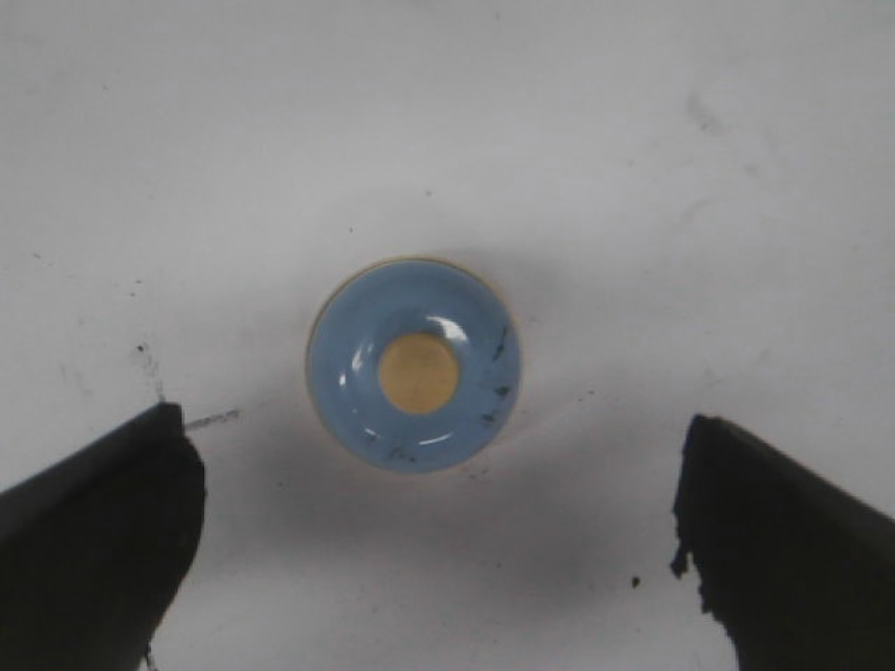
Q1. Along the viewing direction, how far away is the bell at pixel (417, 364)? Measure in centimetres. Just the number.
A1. 16.8

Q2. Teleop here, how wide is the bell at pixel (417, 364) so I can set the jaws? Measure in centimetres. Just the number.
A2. 5.6

